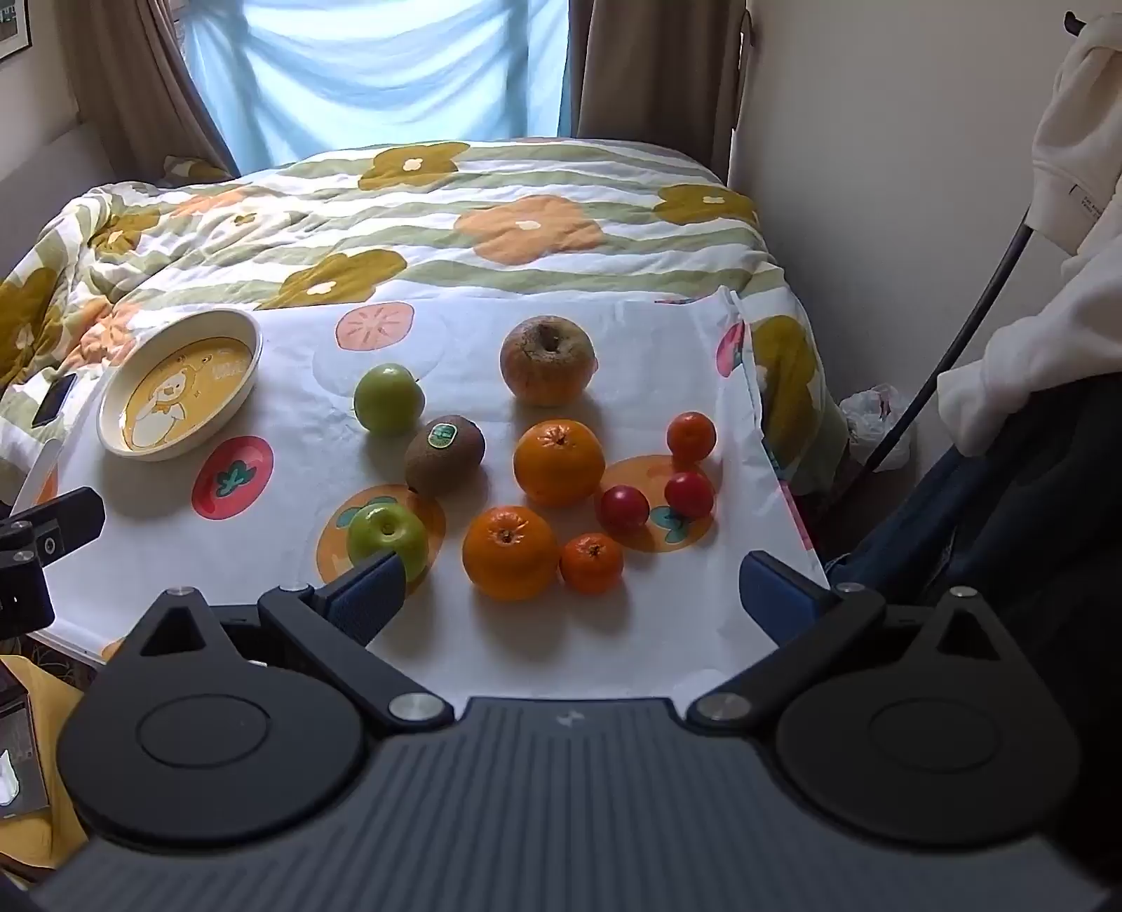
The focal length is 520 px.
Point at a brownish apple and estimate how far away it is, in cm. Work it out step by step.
Location: (547, 359)
Opposite edges: (501, 361), (595, 361)
Size in the image = 595 - 501 = 94 px
True size ≈ 7.2 cm
Distance from the camera = focal length × true size / size in the image = 520 × 7.2 / 94 = 39.8 cm
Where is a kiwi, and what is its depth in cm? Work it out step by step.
Location: (442, 457)
Opposite edges: (413, 488), (472, 423)
Size in the image = √((472 - 413)² + (488 - 423)²) = 88 px
True size ≈ 6.2 cm
Distance from the camera = focal length × true size / size in the image = 520 × 6.2 / 88 = 36.6 cm
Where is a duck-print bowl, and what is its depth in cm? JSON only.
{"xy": [181, 384], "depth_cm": 42.4}
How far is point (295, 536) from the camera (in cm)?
33.7
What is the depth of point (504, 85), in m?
1.406
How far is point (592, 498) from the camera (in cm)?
36.8
